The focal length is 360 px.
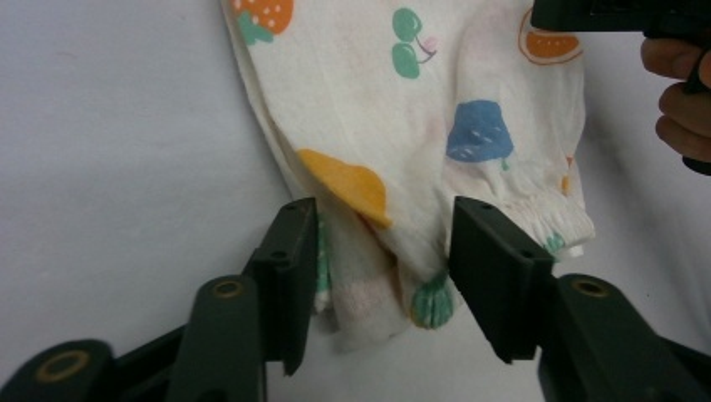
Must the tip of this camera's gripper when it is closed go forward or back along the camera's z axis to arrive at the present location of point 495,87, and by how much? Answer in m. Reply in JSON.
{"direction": "forward", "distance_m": 0.027}

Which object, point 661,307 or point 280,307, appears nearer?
point 280,307

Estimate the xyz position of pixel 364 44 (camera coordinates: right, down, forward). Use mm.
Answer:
(4, -53, 124)

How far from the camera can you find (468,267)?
83mm

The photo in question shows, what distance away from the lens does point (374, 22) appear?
129mm

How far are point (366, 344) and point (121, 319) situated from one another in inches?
2.51

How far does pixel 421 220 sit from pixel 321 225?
25 millimetres

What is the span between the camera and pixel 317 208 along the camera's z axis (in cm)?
9.1

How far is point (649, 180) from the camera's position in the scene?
263 millimetres

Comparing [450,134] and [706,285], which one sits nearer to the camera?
[450,134]

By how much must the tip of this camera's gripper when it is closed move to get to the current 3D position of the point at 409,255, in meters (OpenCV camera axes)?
(0.002, 0.006, -0.029)

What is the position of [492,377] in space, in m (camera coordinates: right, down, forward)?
(0.053, 0.068, 0.138)

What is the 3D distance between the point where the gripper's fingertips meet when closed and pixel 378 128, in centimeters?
3.1

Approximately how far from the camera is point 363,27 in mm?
125

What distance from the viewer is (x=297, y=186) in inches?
4.02

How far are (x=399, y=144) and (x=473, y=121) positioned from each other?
1.34 inches

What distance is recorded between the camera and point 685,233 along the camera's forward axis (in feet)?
0.910

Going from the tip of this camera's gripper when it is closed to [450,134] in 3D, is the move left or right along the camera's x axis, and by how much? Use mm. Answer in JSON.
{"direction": "right", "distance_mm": 24}

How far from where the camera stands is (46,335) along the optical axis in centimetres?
7.4

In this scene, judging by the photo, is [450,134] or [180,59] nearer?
[180,59]

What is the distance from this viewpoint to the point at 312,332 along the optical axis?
104 millimetres

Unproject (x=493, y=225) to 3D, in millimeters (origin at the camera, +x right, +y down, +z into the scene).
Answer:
(30, 5, 78)

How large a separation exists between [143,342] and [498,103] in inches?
5.33

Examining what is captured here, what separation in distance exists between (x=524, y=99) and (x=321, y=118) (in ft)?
0.286

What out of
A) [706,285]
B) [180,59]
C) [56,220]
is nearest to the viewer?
[56,220]

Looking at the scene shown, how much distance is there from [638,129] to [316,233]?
11.54 inches

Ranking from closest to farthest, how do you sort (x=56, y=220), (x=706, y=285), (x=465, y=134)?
1. (x=56, y=220)
2. (x=465, y=134)
3. (x=706, y=285)
